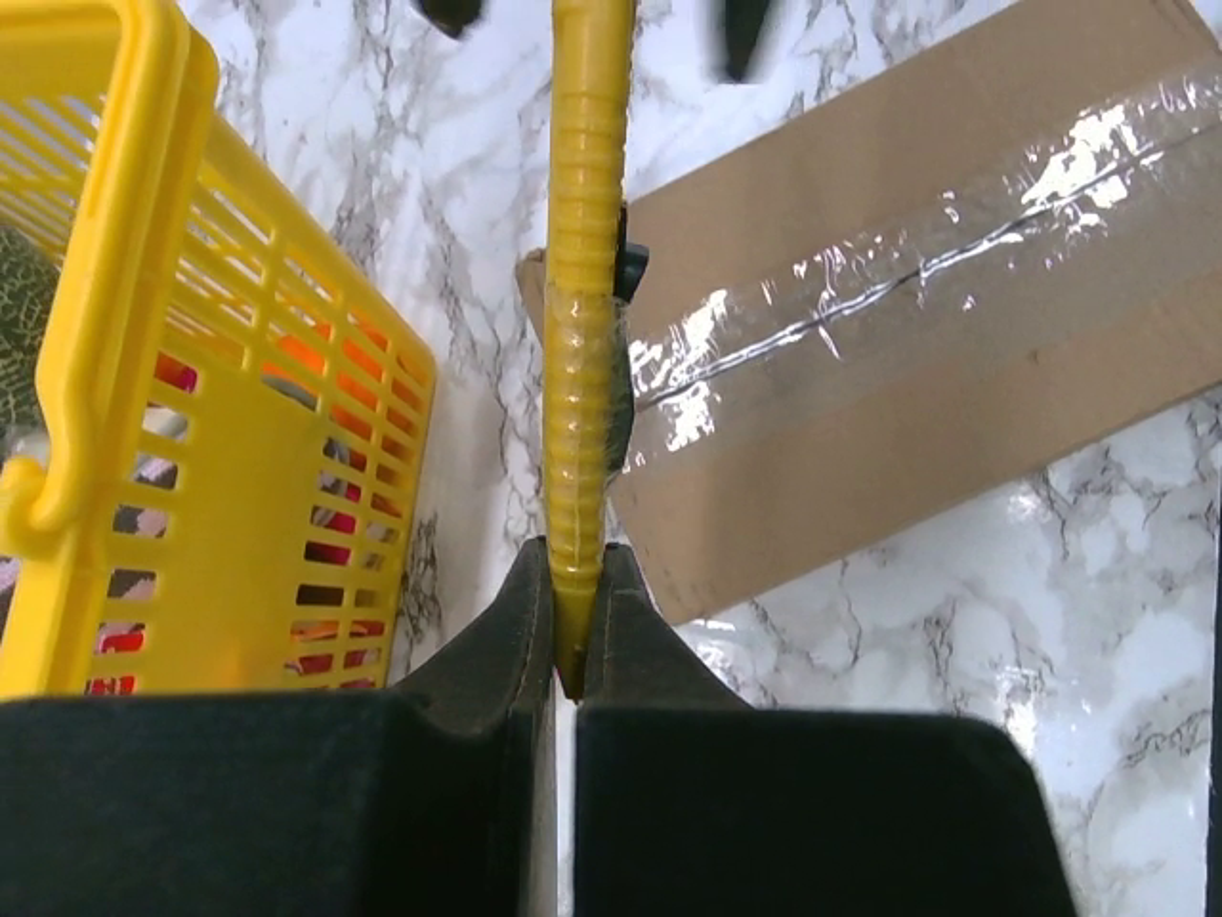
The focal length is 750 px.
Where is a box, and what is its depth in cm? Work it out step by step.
Pixel: (944, 281)
Edge pixels: (830, 102), (1011, 477)
Size in the image = sqrt((1011 - 830)**2 + (477 - 102)**2) = 416 px
Actual size ~ 16.0 cm
Distance = focal length * actual size / size in the image = 750 * 16.0 / 416 = 28.8 cm
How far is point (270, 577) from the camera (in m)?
0.28
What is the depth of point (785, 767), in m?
0.03
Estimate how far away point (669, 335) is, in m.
0.29
